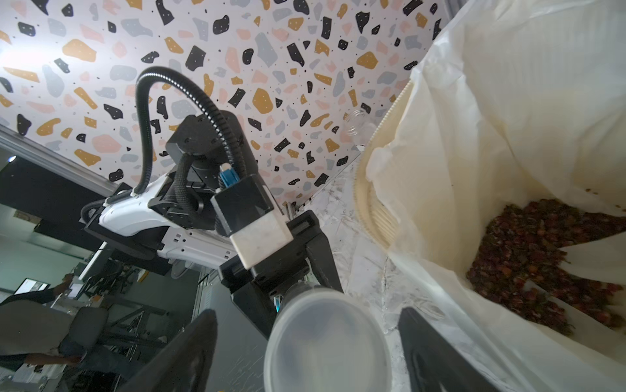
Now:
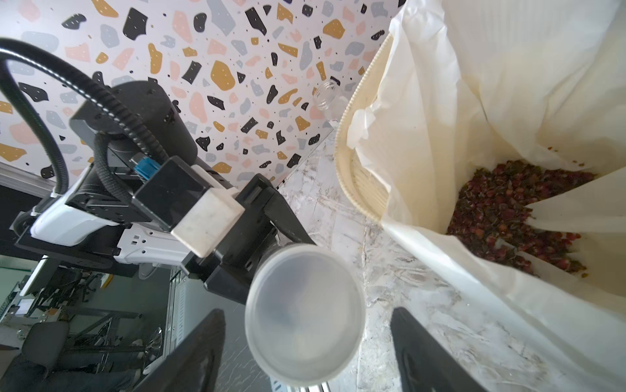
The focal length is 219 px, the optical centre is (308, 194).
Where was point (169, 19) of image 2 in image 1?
[223, 54]
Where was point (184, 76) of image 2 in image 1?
[230, 101]
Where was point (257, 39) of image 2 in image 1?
[295, 70]
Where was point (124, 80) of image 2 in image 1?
[183, 103]
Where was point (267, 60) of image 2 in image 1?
[303, 88]
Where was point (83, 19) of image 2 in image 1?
[157, 55]
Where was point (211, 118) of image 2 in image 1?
[249, 137]
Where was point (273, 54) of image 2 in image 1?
[309, 82]
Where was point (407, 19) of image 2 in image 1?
[427, 68]
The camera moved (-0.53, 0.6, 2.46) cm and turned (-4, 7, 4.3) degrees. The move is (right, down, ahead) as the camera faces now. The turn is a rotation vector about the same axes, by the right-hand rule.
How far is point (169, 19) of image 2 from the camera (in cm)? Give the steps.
Match in image 1: (223, 54)
Lens distortion: small, but non-square pixels can throw off triangulation
Estimated depth ≈ 47.8 cm
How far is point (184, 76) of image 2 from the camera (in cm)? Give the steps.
Match in image 1: (230, 101)
Lens distortion: small, but non-square pixels can throw off triangulation
Estimated depth ≈ 54.3 cm
